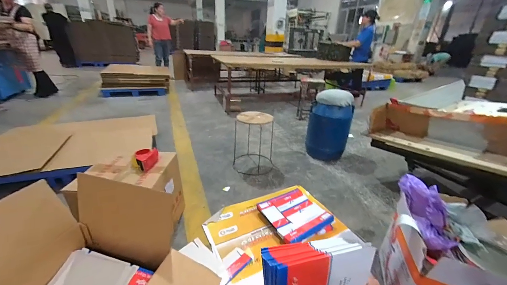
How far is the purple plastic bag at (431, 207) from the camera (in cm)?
87.8
